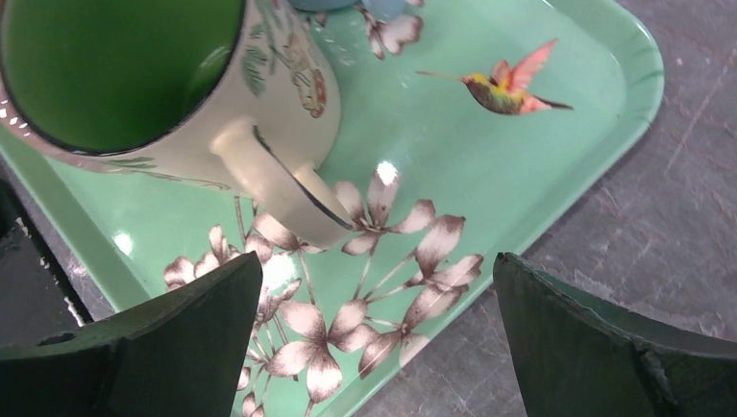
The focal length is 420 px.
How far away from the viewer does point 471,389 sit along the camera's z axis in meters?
0.21

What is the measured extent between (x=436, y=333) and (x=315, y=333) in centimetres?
7.0

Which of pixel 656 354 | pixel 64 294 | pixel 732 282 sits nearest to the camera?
pixel 656 354

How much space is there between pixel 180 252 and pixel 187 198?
33 millimetres

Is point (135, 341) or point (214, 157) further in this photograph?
point (214, 157)

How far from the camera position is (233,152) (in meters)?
0.15

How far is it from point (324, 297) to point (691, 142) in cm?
20.7

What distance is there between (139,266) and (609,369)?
265mm

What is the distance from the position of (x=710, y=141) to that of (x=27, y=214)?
0.42 metres

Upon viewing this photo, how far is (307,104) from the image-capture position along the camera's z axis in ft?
0.63

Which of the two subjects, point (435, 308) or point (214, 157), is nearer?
point (214, 157)

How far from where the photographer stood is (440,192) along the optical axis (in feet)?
0.74

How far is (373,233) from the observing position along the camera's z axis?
0.754 feet

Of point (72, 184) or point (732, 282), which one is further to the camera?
point (72, 184)

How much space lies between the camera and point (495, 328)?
21.4 cm

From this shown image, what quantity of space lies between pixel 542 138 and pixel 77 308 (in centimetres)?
30.5

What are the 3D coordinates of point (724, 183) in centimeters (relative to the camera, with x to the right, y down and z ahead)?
(17.5, -1.2, 19.8)

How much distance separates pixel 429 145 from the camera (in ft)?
0.75

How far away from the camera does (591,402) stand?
8.0 centimetres

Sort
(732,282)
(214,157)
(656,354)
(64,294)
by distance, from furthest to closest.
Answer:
(64,294)
(732,282)
(214,157)
(656,354)

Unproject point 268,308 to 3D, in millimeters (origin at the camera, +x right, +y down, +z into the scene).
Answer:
(-57, 58, 239)

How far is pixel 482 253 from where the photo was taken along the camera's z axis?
216 millimetres

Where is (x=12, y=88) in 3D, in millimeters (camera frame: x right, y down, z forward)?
(-129, -43, 154)
